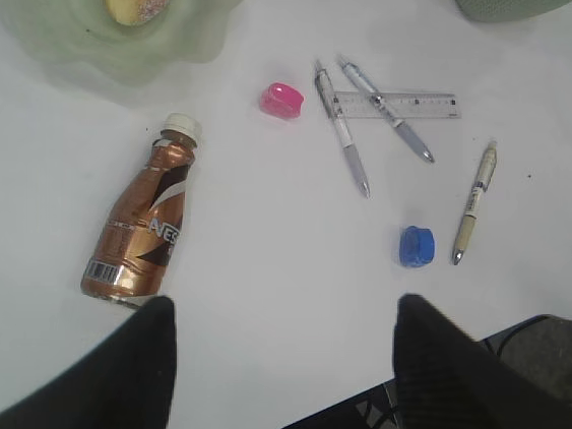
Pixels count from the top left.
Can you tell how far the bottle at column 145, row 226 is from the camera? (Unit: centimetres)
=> About 38.7 centimetres.
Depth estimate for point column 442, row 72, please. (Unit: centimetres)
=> About 56.1 centimetres.
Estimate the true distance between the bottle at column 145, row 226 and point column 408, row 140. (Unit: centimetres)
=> About 29.1 centimetres.
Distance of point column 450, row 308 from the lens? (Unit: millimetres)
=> About 520 millimetres.
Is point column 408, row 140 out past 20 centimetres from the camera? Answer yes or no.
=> Yes.
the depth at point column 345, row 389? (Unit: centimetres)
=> About 47.5 centimetres.
